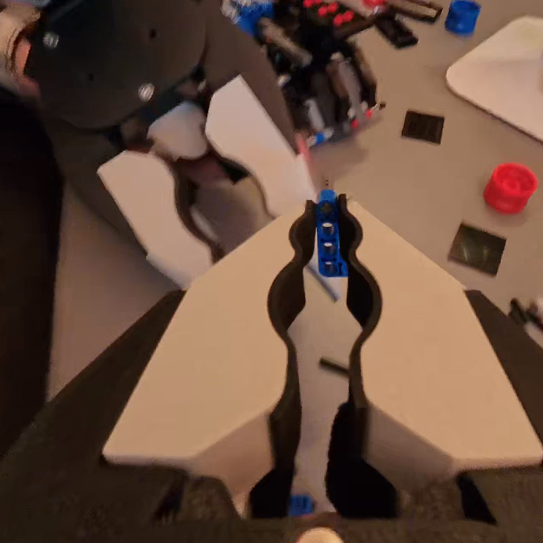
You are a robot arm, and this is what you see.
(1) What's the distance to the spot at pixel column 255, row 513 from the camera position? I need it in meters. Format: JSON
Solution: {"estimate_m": 0.22}
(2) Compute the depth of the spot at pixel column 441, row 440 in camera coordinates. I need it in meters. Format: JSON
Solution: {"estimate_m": 0.06}
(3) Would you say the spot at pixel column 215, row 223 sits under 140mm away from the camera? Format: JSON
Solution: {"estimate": false}
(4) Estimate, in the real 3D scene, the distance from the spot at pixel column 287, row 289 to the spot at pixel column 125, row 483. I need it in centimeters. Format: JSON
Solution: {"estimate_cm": 5}
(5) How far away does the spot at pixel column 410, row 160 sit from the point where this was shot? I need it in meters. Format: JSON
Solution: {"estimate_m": 0.33}
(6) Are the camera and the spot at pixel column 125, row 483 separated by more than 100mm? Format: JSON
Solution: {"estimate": false}
